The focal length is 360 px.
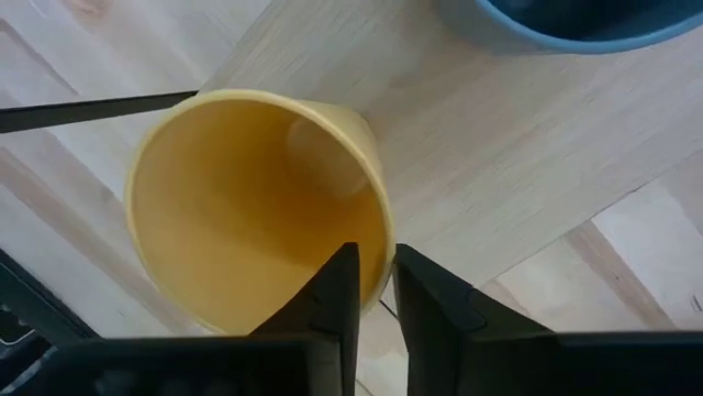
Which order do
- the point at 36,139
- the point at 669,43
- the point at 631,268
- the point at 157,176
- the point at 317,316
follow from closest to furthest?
the point at 317,316 < the point at 157,176 < the point at 669,43 < the point at 631,268 < the point at 36,139

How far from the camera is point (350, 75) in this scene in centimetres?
18.7

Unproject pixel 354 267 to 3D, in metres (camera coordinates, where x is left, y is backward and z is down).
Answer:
(-0.001, -0.087, 0.017)

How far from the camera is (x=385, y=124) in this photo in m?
0.192

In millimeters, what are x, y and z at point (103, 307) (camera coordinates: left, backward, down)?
(234, -338, 105)

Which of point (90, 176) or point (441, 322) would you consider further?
point (90, 176)

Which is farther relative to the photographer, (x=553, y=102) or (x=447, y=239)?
(x=447, y=239)

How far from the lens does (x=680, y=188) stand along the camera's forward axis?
218mm

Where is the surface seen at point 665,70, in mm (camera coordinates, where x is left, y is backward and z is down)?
(-145, -163, -58)

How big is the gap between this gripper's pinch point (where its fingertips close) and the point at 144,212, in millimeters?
75

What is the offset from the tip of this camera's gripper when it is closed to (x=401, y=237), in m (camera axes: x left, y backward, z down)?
(-0.020, -0.103, 0.005)

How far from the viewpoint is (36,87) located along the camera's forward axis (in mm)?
273

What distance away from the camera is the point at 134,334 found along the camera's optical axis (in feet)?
1.123

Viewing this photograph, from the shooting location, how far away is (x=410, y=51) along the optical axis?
17.9 centimetres

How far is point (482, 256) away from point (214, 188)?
0.495ft

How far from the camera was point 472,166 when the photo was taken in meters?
0.192

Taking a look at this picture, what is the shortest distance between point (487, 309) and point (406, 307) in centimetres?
2.8

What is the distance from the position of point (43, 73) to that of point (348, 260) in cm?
31.1

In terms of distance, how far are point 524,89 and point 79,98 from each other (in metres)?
0.307

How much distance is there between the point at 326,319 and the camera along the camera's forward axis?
63 mm

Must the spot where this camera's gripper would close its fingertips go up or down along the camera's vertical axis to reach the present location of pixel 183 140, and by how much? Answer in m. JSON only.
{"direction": "up", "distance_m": 0.036}

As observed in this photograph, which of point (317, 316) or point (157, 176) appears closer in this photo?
point (317, 316)

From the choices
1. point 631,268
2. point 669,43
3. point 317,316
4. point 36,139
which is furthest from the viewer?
point 36,139

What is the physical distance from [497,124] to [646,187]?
0.396 ft

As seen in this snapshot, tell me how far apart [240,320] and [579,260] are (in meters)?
0.231

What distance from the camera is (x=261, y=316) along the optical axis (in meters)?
0.125

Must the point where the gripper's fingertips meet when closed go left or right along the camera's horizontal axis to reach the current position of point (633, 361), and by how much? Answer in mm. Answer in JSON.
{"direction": "right", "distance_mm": 18}
